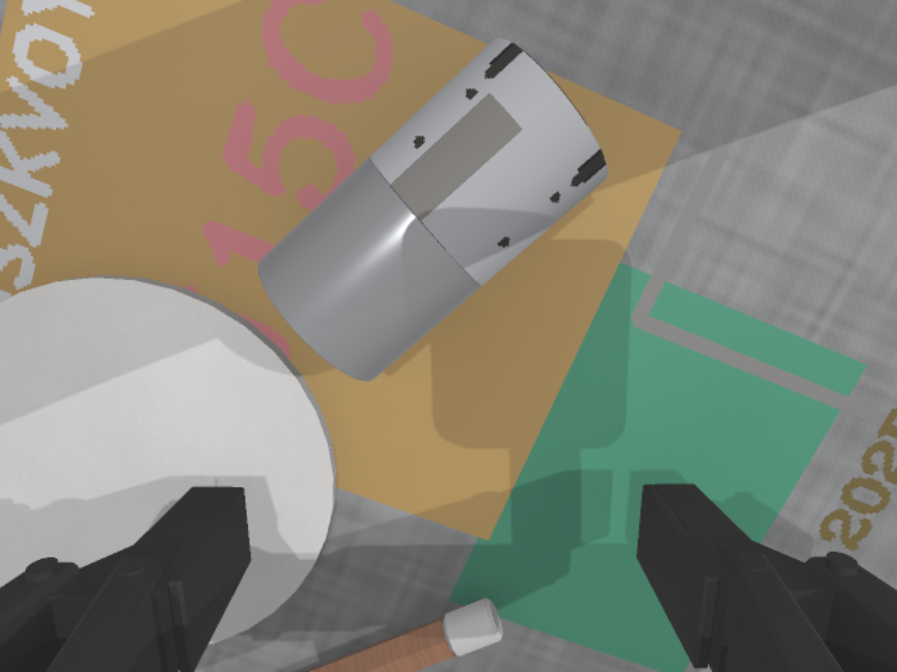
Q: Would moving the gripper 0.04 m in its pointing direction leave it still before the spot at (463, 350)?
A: no
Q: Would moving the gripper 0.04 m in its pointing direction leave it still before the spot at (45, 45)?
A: no
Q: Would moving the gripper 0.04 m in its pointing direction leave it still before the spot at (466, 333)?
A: no
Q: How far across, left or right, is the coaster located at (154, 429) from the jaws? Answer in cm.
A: left: 6.9 cm
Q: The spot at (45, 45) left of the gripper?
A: yes
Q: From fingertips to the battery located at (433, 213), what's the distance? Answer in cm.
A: approx. 7.1 cm
